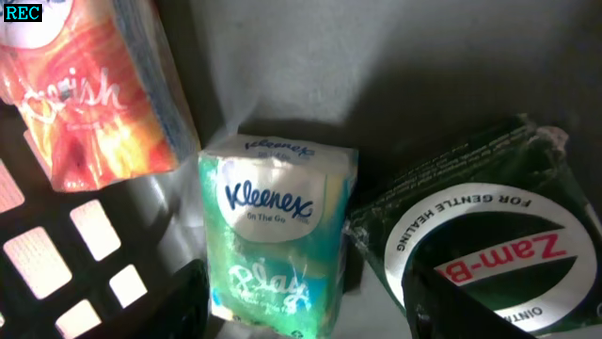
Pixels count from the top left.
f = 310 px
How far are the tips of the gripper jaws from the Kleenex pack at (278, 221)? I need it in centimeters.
1.9 cm

